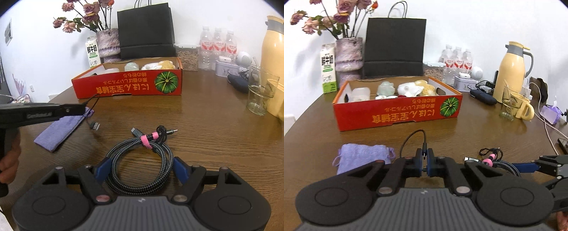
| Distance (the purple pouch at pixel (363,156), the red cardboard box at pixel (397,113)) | 5.1 inches |
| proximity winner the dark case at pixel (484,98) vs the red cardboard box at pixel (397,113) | The red cardboard box |
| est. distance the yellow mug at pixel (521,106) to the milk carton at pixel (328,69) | 31.9 inches |
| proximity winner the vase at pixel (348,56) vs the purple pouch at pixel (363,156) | The purple pouch |
